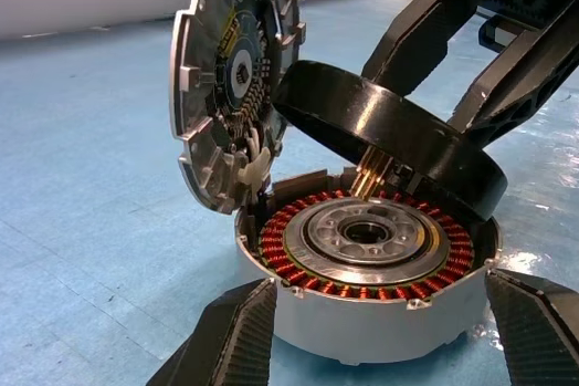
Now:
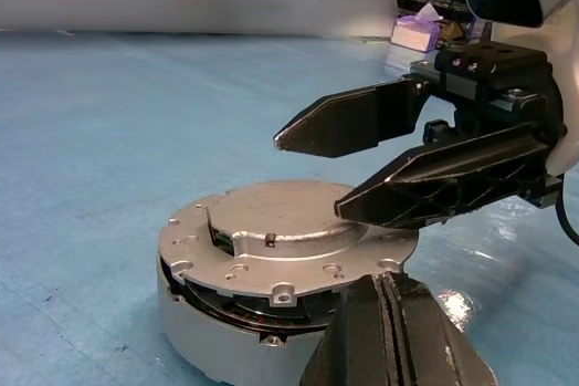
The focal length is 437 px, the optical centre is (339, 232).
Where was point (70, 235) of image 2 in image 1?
[125, 231]
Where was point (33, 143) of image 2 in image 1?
[81, 142]
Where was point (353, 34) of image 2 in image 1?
out of view
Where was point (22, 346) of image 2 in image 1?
[91, 350]
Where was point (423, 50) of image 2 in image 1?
out of view
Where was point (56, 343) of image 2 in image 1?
[123, 345]
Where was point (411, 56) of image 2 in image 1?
hidden
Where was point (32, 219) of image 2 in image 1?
[88, 219]
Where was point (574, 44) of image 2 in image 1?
out of view
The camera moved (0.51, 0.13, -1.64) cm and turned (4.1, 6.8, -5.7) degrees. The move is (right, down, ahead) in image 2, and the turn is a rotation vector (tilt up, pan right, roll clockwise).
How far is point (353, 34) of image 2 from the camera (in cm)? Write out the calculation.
Match in image 1: out of view, so can't triangulate
Depth ≈ 89.4 cm
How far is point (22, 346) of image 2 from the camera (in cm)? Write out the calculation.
Match in image 1: (91, 350)
Lens distortion: small
Without the rotation = (91, 350) rotated by (-4.1, -6.8, 5.7) degrees = (-3, 365)
Disparity in x = -3 − 22 = -25 px
Pixels from centre = -3 − 339 = -342 px
Depth = (focal length × move right − pixels from centre × move ahead) / disparity = (437 × 0.51 − (-342) × (-1.64)) / (-25) = (222.87 − 560.88) / (-25) = -338.01 / (-25) = 13.5 cm
